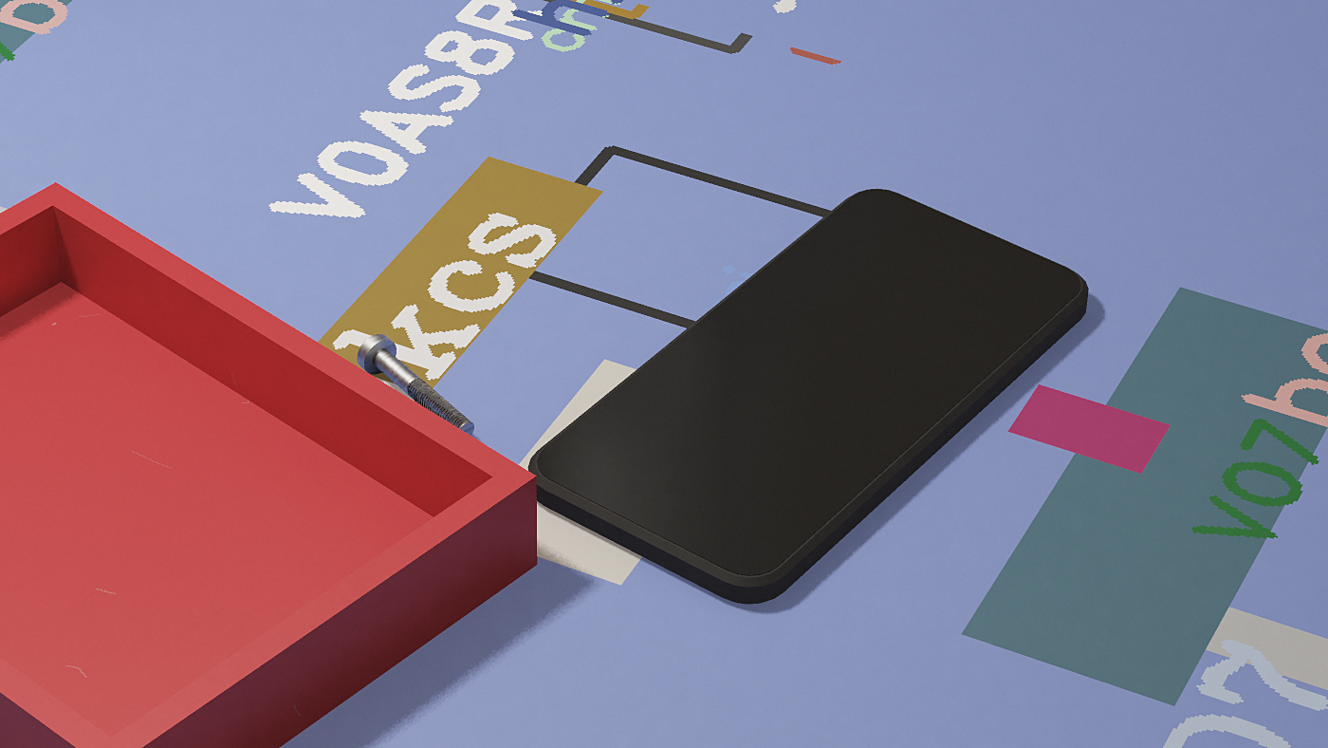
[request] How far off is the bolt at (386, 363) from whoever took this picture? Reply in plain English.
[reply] Somewhere near 33.8in.
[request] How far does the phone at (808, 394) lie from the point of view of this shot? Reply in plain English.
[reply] It's roughly 33.4in from the lens.
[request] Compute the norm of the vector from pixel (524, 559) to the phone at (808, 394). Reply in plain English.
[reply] Roughly 3.4in in a straight line.
